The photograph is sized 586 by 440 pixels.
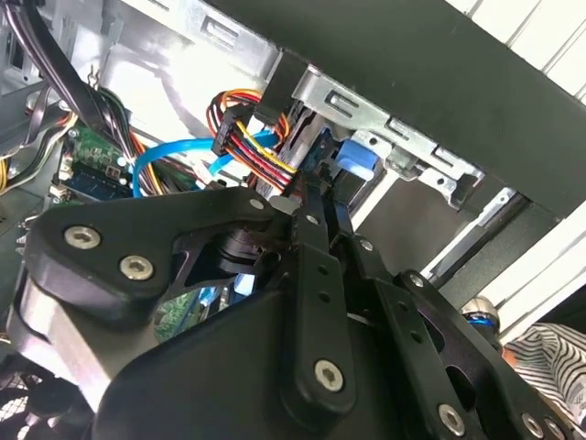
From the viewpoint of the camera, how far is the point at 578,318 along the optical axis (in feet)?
2.16

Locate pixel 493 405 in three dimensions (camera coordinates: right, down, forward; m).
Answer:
(0.047, 0.043, 0.083)

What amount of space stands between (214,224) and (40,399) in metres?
0.35

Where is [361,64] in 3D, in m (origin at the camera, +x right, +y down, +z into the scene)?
(0.023, -0.049, 0.117)

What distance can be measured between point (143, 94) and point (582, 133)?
0.29m

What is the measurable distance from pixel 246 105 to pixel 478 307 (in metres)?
0.37

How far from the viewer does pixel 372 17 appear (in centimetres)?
10.9

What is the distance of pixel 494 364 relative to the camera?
91mm

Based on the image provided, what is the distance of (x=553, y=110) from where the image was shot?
0.12 meters

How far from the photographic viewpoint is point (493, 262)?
15.8cm

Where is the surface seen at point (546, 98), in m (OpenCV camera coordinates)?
(0.086, -0.040, 0.121)

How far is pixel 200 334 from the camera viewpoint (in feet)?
0.22

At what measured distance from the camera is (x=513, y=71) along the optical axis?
0.12m

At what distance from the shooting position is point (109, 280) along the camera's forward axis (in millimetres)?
64

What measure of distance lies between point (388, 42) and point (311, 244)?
68 mm

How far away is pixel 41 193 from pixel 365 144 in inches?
12.72

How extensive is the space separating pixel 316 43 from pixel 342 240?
0.220 feet

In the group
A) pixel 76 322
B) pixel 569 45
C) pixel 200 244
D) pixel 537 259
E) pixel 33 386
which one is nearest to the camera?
pixel 76 322

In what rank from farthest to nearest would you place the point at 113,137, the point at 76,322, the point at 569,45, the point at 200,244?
the point at 569,45 → the point at 113,137 → the point at 200,244 → the point at 76,322

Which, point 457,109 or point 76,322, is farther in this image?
point 457,109

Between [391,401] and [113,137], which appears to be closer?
[391,401]

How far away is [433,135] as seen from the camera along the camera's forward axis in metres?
0.13

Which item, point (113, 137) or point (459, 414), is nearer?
point (459, 414)
